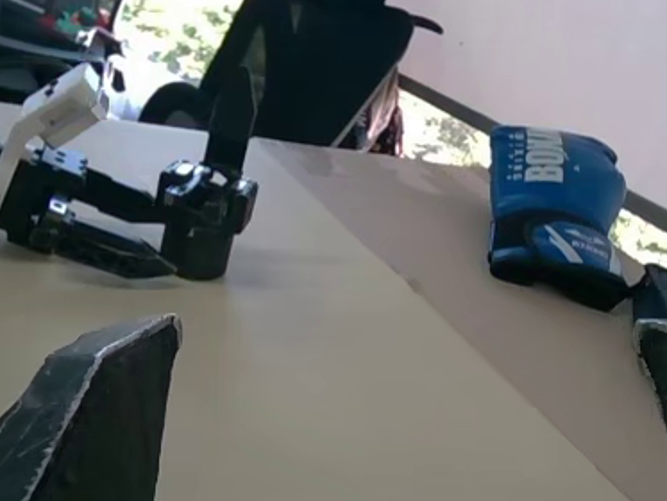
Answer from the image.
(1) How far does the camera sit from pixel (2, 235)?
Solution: Approx. 46.5 cm.
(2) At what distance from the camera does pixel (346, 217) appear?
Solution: Approx. 68.4 cm.
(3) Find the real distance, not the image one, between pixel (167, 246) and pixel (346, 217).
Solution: Approx. 24.9 cm.
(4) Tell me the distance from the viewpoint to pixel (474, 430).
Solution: Approx. 40.4 cm.
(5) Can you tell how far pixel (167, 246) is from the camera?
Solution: Approx. 46.9 cm.
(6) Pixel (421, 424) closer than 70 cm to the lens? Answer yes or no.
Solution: Yes.
